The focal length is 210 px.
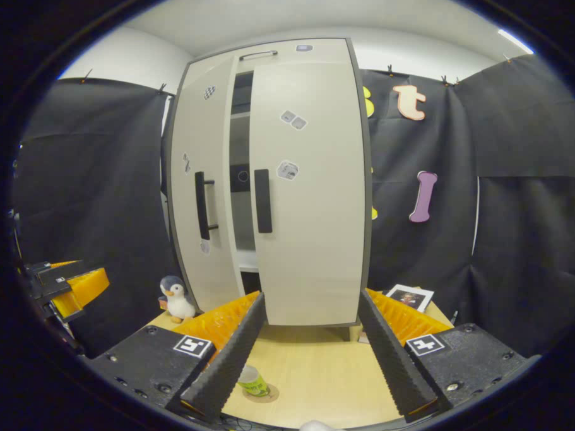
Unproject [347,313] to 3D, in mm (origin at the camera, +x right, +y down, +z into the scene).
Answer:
(156, 301, 468)

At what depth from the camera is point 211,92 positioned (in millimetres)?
379

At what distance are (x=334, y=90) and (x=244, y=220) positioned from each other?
1.791 feet

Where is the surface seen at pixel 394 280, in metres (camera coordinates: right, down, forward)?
(0.586, 0.412, 0.949)

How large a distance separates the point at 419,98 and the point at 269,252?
3.731 feet

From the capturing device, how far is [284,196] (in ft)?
1.391

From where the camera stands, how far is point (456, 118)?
0.667 meters

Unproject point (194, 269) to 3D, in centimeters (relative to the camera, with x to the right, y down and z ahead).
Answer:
(-25.7, 16.3, 49.0)

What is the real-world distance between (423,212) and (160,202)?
1.450 m

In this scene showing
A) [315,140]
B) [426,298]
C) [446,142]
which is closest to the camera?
[315,140]

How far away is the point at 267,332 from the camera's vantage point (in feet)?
2.084

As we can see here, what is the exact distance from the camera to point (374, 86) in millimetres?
803

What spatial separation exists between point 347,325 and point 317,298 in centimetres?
15.3

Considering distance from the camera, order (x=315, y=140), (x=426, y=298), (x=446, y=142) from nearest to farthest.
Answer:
(x=315, y=140) → (x=426, y=298) → (x=446, y=142)

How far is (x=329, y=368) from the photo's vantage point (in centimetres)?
42.8

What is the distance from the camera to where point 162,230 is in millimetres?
1045

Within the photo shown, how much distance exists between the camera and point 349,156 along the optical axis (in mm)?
398

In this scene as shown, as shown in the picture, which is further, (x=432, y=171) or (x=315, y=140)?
(x=432, y=171)

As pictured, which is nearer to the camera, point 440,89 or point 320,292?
point 320,292

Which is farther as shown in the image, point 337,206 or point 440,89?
point 440,89

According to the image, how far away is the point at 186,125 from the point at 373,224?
35.24 inches

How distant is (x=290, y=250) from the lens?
17.58 inches

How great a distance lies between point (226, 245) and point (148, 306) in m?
1.038
